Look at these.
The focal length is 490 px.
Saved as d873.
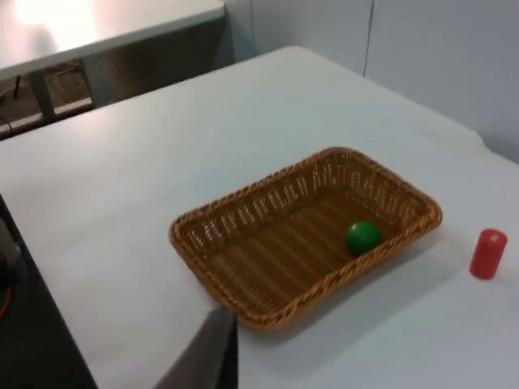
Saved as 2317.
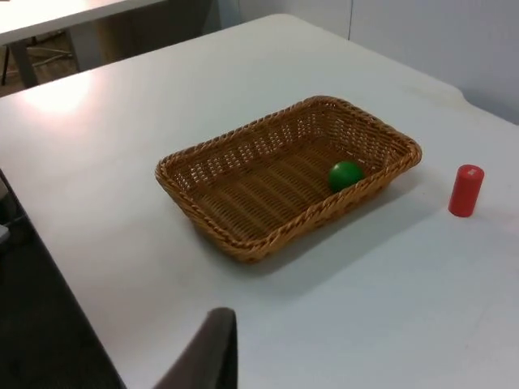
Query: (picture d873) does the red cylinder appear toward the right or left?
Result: right
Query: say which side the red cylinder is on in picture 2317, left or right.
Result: right
